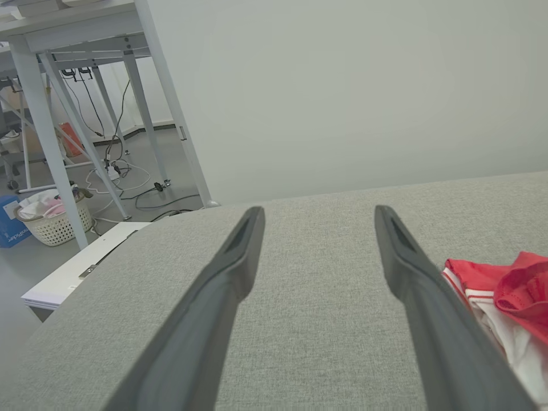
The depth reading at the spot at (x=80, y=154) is 271.5 centimetres.
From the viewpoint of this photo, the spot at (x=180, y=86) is 65.0 centimetres away.
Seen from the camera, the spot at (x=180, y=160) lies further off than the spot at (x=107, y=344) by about 181.0 centimetres.
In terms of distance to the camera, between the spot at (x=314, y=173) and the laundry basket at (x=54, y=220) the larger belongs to the laundry basket at (x=54, y=220).
